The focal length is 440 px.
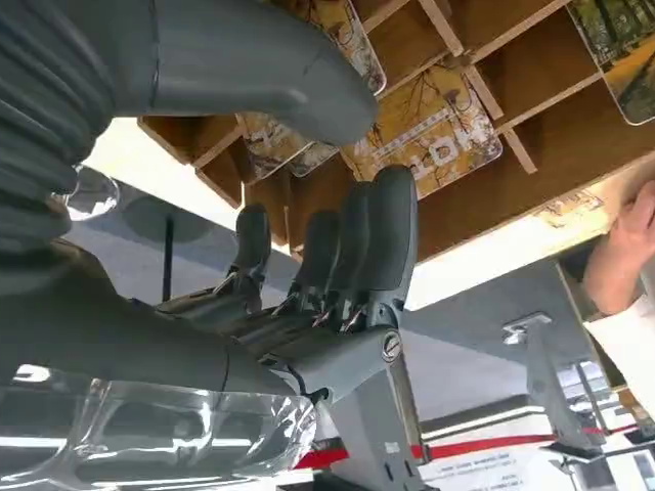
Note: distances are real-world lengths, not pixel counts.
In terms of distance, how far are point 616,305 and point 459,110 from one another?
0.594 m

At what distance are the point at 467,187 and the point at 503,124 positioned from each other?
4.3 cm

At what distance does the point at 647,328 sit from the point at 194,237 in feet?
4.769

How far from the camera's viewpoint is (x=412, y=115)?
0.499 feet

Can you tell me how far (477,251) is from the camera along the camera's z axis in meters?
0.476

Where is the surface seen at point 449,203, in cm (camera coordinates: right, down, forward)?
(5.3, -1.8, 18.6)

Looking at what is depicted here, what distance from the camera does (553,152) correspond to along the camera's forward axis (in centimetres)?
15.9

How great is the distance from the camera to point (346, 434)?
1.364 metres

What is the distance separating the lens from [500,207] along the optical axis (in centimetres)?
16.9

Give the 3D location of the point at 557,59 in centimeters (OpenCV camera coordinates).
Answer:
(7.4, -6.0, 13.6)

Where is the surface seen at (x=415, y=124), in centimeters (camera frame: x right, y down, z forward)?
(3.1, -4.2, 15.2)

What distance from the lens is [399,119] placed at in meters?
0.154

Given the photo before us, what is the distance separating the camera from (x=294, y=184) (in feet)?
0.696

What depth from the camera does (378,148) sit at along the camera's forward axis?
15.9 cm

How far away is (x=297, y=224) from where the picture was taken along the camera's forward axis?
203mm

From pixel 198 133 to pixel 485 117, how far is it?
10.6 centimetres
